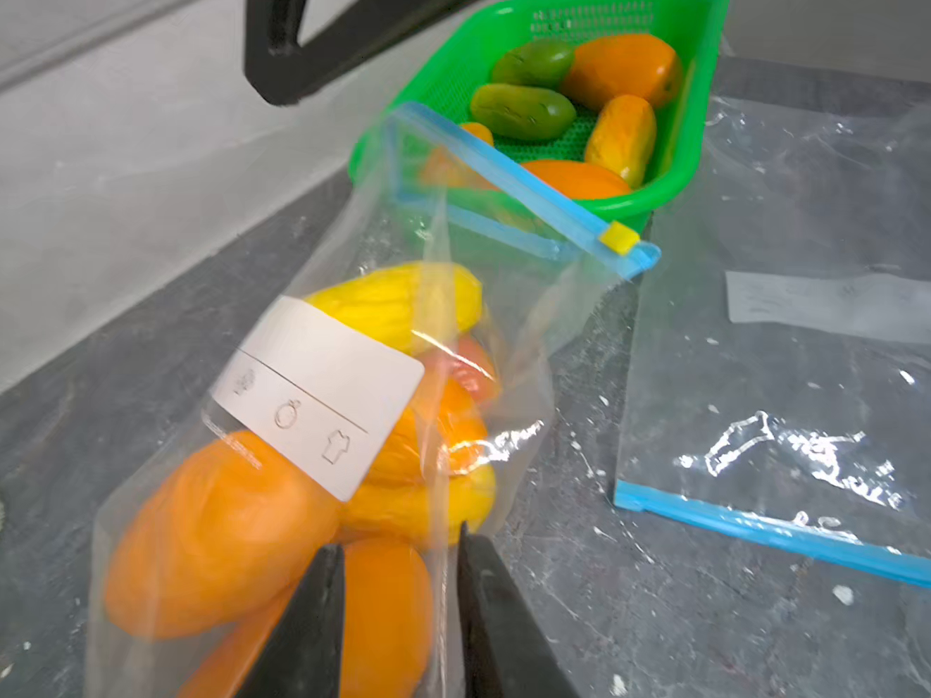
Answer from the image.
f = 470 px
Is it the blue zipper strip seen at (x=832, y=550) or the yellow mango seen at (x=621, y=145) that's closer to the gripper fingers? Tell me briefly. The blue zipper strip is the nearer one.
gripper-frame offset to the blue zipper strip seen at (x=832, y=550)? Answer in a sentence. Move the gripper 0.210 m right, 0.117 m down and 0.093 m forward.
